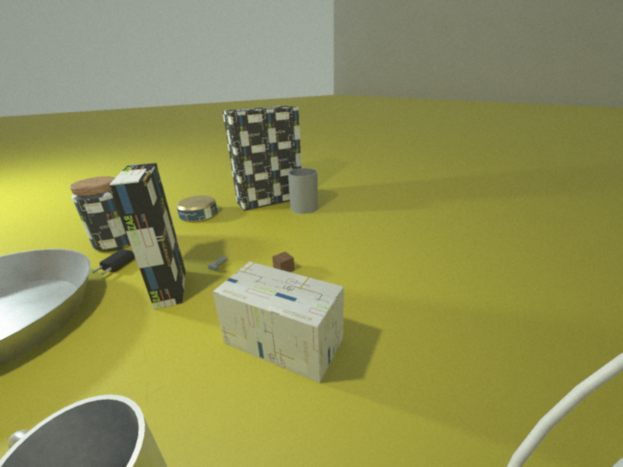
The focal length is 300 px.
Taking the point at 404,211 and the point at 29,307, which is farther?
the point at 404,211

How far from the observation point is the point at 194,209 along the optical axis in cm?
64.6

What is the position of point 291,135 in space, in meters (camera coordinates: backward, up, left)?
(-0.690, 0.225, 0.045)

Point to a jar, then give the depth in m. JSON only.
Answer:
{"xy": [100, 213], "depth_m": 0.521}

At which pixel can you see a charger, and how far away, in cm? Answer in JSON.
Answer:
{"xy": [115, 261], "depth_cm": 49.3}

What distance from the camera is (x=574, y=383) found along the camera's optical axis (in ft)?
0.965

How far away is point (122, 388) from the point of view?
0.305 metres

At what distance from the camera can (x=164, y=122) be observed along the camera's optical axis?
2391mm

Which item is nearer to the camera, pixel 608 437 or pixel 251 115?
pixel 608 437

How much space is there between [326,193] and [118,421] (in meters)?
0.662

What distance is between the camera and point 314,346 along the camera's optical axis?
28.2cm

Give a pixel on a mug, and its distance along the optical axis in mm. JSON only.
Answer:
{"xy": [304, 191], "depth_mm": 660}

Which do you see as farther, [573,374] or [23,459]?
[573,374]

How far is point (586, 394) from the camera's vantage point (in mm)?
139

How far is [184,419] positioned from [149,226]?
0.701 ft

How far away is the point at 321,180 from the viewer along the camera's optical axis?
0.899 m

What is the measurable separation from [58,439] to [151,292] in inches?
8.68

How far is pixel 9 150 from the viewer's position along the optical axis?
4.985 ft

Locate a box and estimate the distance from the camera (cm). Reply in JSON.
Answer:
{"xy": [151, 232], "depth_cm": 36.5}

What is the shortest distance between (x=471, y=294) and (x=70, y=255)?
0.602 metres

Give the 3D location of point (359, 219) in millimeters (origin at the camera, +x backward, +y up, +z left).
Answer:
(-646, 29, -103)
